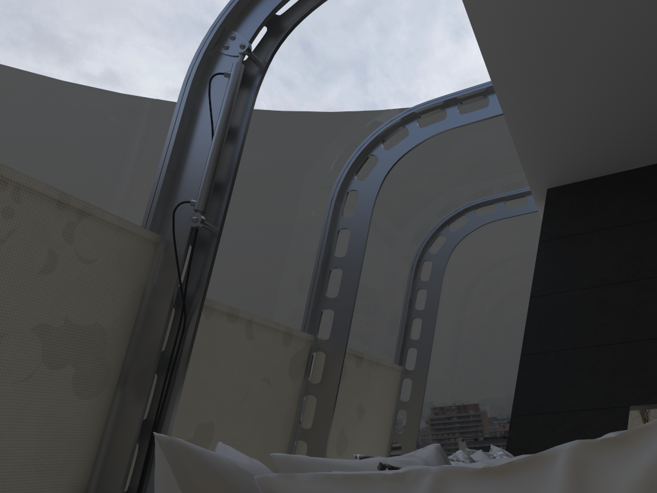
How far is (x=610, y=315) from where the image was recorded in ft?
13.7

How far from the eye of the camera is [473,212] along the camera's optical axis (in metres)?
5.70

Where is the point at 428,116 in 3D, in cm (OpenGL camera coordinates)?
(74, 95, -419)

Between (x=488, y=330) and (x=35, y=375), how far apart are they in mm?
4149

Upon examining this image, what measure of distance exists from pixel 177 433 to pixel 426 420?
3122 millimetres

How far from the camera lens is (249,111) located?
2.73 meters

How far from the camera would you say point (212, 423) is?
9.93ft

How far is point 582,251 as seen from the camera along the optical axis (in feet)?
14.4

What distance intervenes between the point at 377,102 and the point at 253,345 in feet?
6.04

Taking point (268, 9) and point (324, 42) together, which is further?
point (324, 42)

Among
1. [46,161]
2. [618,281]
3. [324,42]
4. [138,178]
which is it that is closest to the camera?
[46,161]

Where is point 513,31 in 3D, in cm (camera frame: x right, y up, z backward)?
(94, 109, -289)

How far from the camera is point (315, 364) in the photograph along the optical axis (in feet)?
13.0

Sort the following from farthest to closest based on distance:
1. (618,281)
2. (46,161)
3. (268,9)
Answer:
(618,281) → (268,9) → (46,161)

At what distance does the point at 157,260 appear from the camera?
259 centimetres

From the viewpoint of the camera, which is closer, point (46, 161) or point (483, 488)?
point (483, 488)

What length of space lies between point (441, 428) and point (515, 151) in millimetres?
2571

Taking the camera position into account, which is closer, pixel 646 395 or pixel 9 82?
pixel 9 82

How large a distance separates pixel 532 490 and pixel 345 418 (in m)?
3.99

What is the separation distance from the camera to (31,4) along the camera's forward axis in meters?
2.06

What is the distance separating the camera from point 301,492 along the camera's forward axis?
723mm

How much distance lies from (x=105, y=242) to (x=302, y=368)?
1.86m

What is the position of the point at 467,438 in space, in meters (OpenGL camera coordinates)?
(1.25, -1.73, -5.14)
